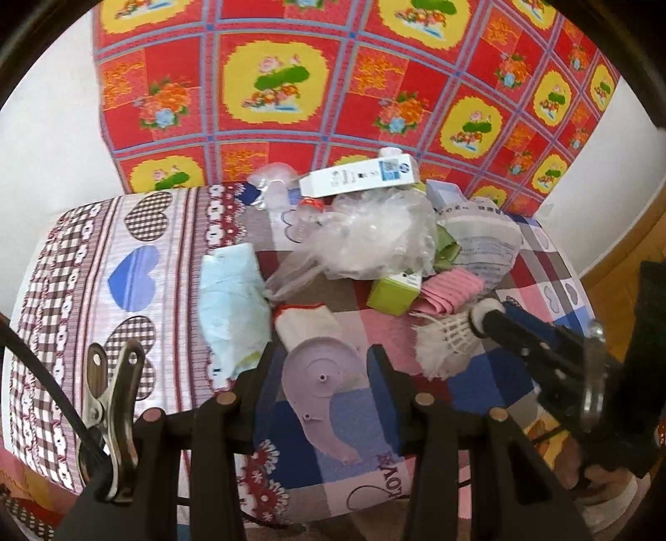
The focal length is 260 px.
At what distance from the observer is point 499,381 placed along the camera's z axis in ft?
0.782

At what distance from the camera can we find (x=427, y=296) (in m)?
0.226

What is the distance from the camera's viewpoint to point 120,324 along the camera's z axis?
0.196m

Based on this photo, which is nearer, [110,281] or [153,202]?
[110,281]

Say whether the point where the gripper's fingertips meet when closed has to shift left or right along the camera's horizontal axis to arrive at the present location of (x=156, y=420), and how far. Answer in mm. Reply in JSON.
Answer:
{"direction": "left", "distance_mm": 53}

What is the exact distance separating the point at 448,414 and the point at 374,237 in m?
0.183

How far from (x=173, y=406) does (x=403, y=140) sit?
0.414m

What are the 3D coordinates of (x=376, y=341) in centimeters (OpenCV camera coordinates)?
(5.3, 5.5, 24.4)

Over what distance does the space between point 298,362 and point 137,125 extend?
1.046 feet

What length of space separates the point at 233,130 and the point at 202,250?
15.2 cm

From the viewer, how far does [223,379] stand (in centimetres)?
19.7

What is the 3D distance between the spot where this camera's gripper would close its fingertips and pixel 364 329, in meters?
0.125

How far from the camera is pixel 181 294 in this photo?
0.229 metres

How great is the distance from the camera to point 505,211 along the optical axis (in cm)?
46.1

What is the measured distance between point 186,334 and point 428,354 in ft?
0.692

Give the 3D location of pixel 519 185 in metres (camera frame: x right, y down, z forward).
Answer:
(0.423, -0.213, 0.397)

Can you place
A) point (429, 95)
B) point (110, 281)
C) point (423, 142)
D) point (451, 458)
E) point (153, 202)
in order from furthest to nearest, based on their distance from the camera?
point (423, 142), point (153, 202), point (429, 95), point (110, 281), point (451, 458)

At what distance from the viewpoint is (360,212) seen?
0.249 meters

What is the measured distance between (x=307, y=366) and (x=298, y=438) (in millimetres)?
113

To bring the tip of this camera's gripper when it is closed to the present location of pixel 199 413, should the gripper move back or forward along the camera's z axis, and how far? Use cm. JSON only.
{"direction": "back", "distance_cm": 6.4}

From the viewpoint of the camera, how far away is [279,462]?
0.168 meters

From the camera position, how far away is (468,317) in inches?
6.21

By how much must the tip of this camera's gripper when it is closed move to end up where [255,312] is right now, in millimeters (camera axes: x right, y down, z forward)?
(-57, -11, 82)

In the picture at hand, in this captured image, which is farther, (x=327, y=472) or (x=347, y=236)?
(x=347, y=236)

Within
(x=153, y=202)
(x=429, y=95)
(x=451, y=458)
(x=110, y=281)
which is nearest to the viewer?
(x=451, y=458)

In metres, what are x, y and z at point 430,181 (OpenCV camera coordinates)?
(0.180, -0.173, 0.374)
